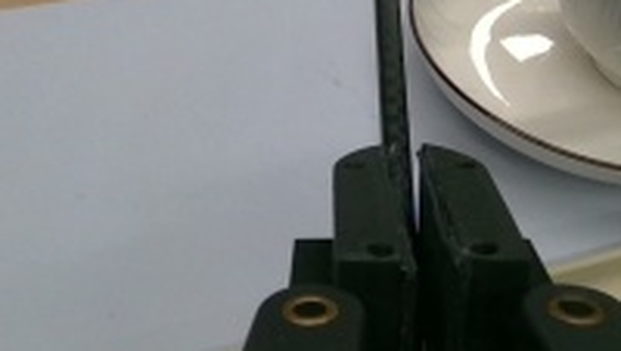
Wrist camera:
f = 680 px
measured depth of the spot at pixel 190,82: 30.5 cm
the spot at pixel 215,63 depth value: 31.3 cm
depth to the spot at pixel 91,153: 27.4 cm
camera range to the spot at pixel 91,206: 25.7 cm
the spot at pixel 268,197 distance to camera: 26.0 cm
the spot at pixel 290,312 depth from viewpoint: 6.9 cm
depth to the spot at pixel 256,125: 28.6 cm
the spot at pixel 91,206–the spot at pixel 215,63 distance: 9.3 cm
